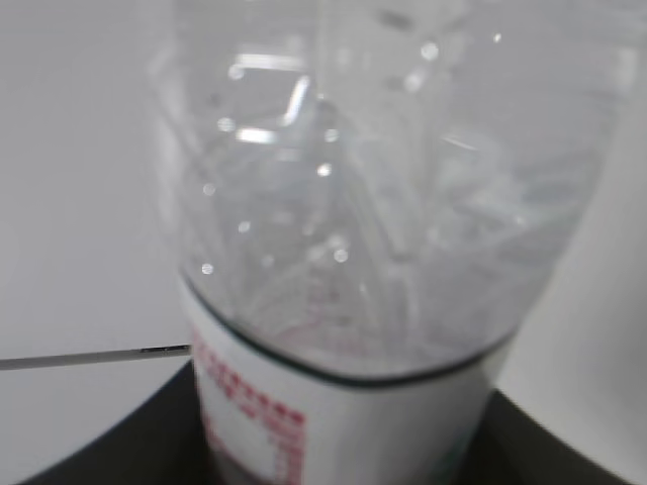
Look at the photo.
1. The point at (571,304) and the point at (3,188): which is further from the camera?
point at (3,188)
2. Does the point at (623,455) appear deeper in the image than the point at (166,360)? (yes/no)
no
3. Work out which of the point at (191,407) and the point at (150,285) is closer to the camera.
point at (191,407)
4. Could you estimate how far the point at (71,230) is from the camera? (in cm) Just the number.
36.9
